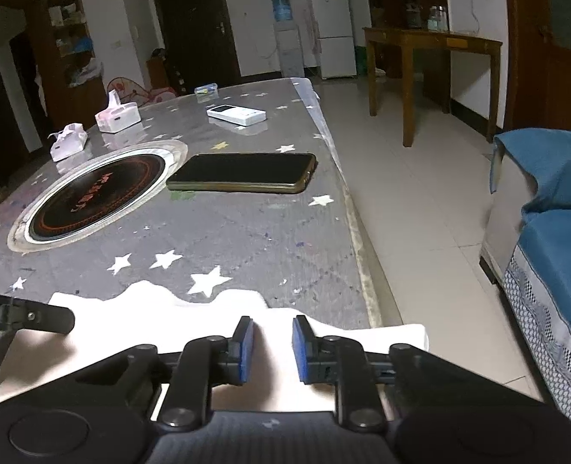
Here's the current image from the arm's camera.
Report the point-to-point distance between the spot at (149,97) and the spot at (5,299). In feet, please. Answer: roughly 13.0 feet
The spot at (5,299) — depth? In feet, please. Answer: roughly 0.4 feet
I'd like the distance from the camera to the spot at (527,328). In feet, please. Answer: roughly 2.2 feet
When you look at this photo, can you tell me which of the two, the spot at (149,97) or the spot at (317,74), is positioned farther away from the camera that took it? Answer: the spot at (317,74)
I'm trying to figure out if the spot at (238,368) or the spot at (85,59) is closer to the camera. Which? Answer: the spot at (238,368)
Depth estimate for the spot at (353,64), please. In feet, please. Answer: roughly 12.8 feet
